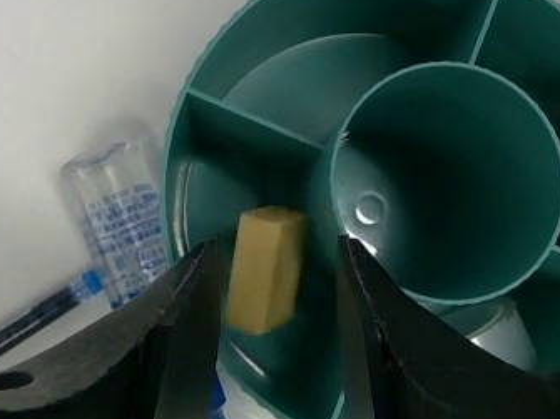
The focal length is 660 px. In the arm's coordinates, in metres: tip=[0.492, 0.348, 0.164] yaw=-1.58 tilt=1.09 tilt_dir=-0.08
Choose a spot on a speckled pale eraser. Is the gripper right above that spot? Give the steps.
Speckled pale eraser: at (266, 271)
Spot straight below the gripper: (266, 263)
Offset right in the picture: about 0.000 m
Offset up in the picture: about -0.002 m
Picture right, in the arm's axes = (cos(yaw), sin(yaw)) = (cos(-1.58), sin(-1.58)) = (-0.009, -1.000)
Picture up, in the arm's axes = (-sin(yaw), cos(yaw)) = (1.000, -0.009)
Move = offset right * picture right + offset up * picture up = 0.000 * (-0.009, -1.000) + (-0.002) * (1.000, -0.009) = (-0.002, 0.000) m
New position = tip + move = (0.492, 0.348) + (-0.002, 0.000) = (0.490, 0.348) m
Length of the move = sqrt((-0.002)^2 + 0.000^2) = 0.002 m
Lined up (within 0.02 m)? 0.002 < 0.02, so yes
